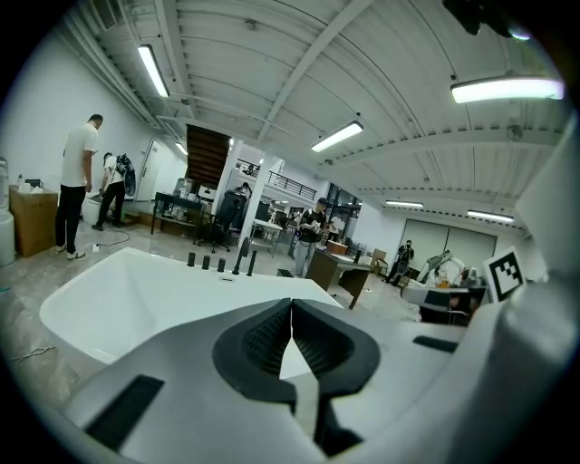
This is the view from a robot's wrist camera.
(1) Looking at this photo, is pixel 383,286 or the fittings near 237,262 farther from where the picture was taken?
Solution: pixel 383,286
